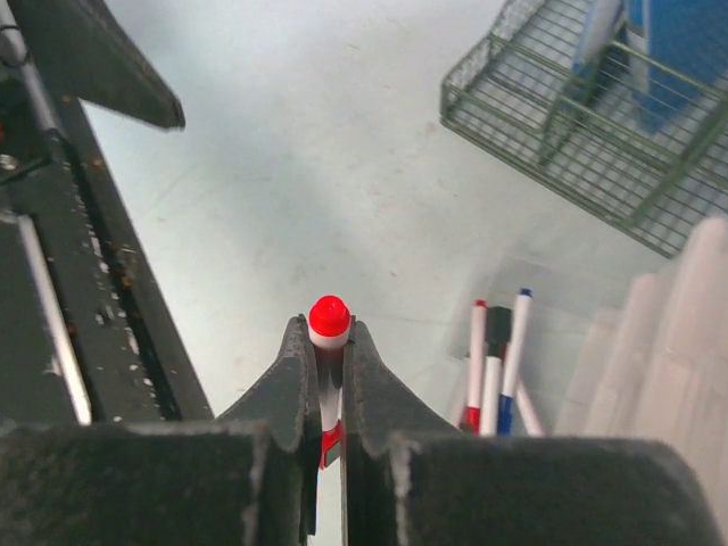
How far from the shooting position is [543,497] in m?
0.032

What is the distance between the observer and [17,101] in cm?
46.8

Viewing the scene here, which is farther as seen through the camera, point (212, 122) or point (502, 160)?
point (212, 122)

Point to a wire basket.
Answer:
[578, 137]

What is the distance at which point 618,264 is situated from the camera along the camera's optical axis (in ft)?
1.216

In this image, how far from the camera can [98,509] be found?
30 millimetres

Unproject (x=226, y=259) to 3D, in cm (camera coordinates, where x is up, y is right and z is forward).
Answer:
(1.1, -11.3, 39.7)

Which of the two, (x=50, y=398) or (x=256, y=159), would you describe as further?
(x=256, y=159)

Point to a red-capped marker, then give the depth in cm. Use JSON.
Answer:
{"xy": [331, 317], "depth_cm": 11.2}

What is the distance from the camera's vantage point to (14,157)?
44.2cm

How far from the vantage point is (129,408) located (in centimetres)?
35.3

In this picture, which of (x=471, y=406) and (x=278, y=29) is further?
(x=278, y=29)

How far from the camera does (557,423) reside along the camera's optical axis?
0.331 meters

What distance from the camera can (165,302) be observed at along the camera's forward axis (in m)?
0.388

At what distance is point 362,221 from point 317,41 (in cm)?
20.6

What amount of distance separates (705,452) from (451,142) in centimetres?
29.9

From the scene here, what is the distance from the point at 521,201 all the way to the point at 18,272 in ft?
1.392

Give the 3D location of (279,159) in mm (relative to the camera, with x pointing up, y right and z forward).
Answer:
(100, -75, 429)

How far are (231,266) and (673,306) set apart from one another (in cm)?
30.0

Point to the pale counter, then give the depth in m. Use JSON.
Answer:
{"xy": [306, 172], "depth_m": 0.422}
